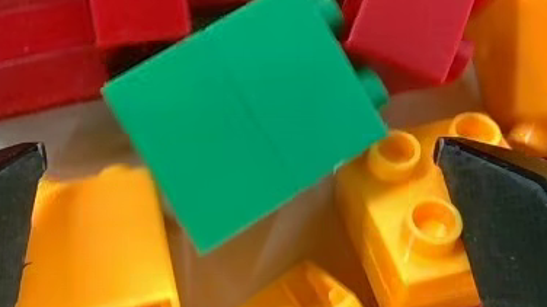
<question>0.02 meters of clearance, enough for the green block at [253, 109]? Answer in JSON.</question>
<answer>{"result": false}</answer>
